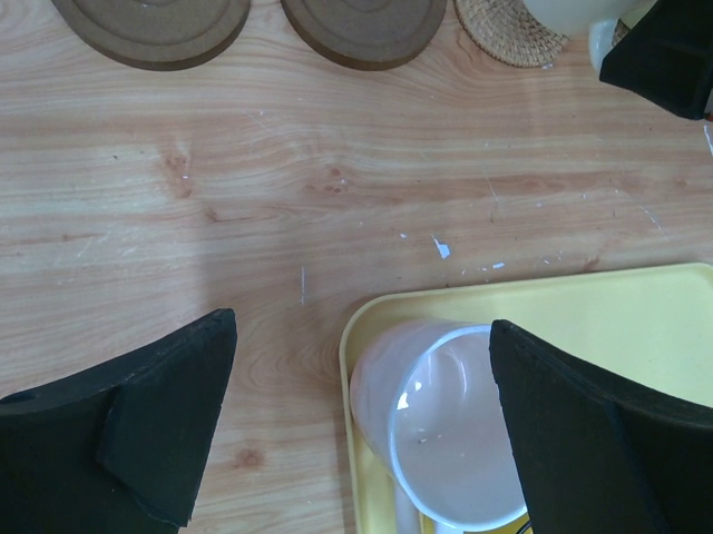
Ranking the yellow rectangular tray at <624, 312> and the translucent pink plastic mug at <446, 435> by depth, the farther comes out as the yellow rectangular tray.
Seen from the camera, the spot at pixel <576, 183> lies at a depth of 31 cm.
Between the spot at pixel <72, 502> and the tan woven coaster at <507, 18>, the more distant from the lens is the tan woven coaster at <507, 18>.
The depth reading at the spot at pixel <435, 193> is 29 cm.
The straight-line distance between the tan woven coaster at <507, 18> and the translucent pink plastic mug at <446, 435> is 28 cm.
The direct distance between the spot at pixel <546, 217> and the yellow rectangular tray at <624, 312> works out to 9 cm.
